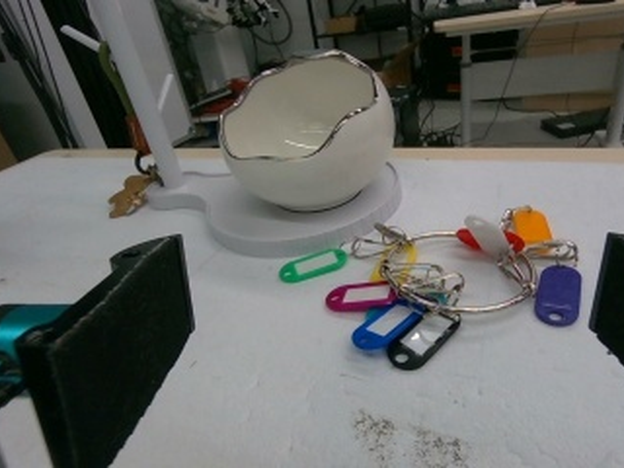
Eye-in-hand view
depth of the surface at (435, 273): 0.256 metres
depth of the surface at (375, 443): 0.177 metres
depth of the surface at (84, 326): 0.063 metres
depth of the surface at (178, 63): 2.706 metres
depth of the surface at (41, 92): 1.279 metres
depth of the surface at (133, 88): 0.381 metres
